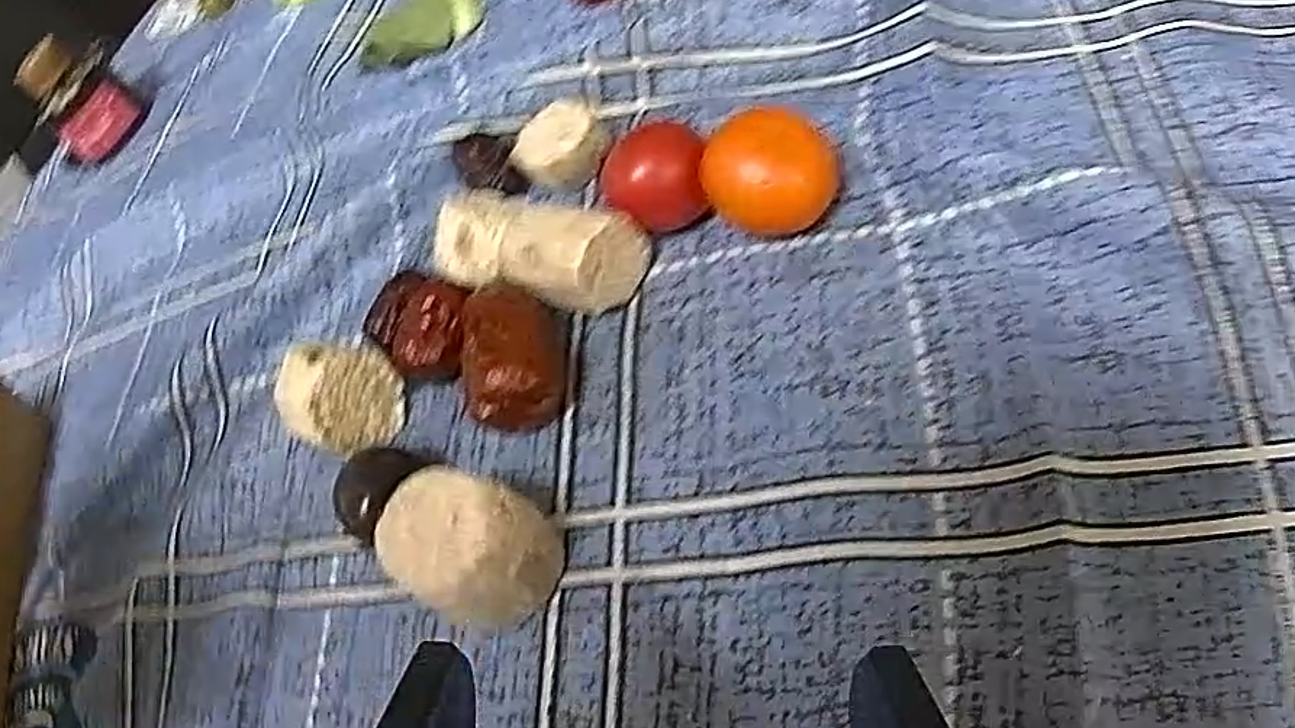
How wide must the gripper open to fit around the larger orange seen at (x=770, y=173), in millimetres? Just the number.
34
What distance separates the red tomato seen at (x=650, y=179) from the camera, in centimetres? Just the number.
22.4
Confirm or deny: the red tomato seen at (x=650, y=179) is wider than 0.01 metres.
Yes
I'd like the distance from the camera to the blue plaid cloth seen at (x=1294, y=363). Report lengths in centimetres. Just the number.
15.0
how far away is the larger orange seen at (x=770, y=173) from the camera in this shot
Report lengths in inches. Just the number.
8.2
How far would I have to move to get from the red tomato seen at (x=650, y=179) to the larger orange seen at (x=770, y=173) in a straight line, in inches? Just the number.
1.3
